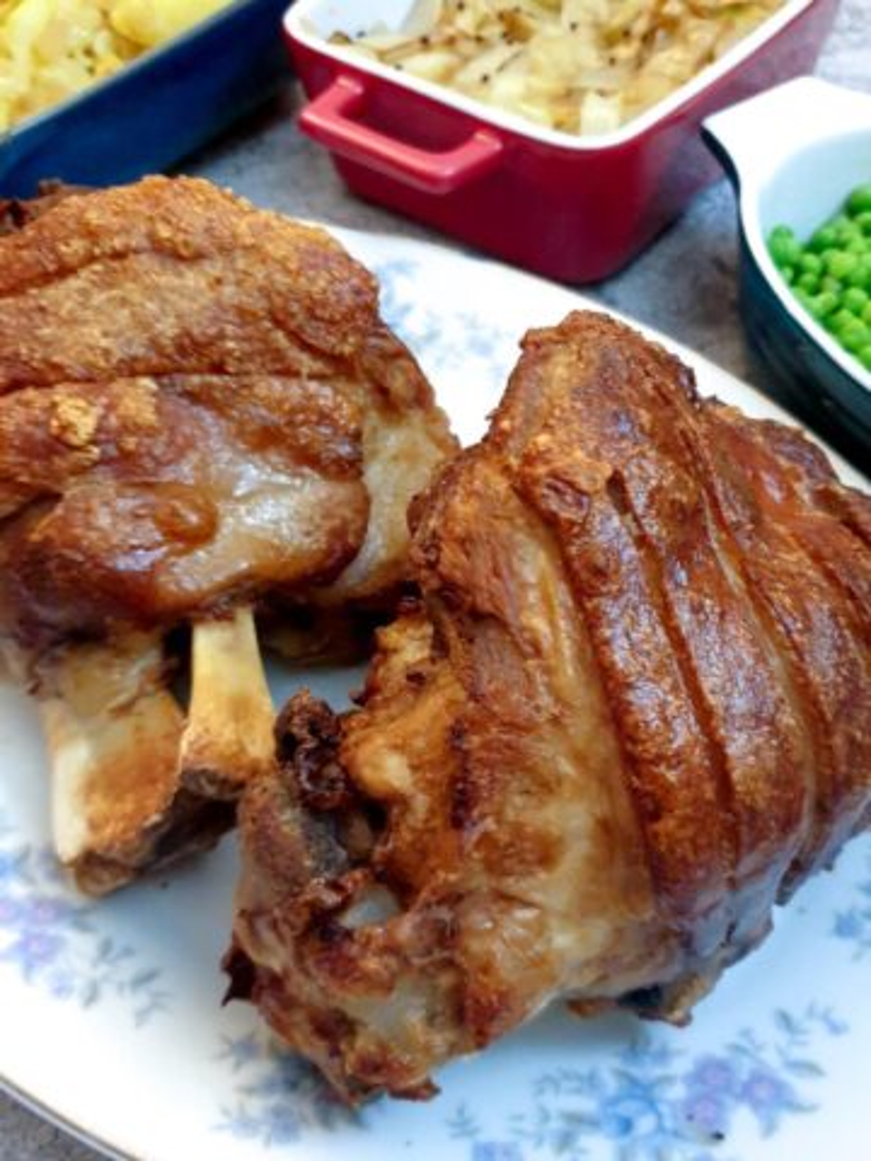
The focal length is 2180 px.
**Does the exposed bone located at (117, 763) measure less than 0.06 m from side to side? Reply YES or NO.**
YES.

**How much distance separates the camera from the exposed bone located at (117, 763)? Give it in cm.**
43.0 cm.

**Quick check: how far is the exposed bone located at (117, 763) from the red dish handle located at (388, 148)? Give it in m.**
0.200 m.

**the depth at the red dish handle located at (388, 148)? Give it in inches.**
21.9 in.

